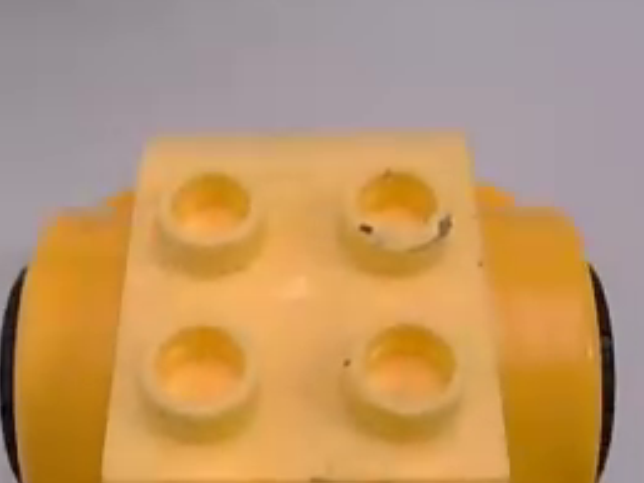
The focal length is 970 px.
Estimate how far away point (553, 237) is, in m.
0.10
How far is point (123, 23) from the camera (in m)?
0.16
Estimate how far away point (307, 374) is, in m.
0.08
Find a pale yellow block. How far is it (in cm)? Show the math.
Position in the image: (284, 252)
Endpoints: (123, 308), (488, 308)
Size in pixels = 488 − 123 = 365 px
True size ≈ 3.1 cm
Depth = focal length × true size ÷ size in pixels = 970 × 3.1 ÷ 365 = 8.2 cm
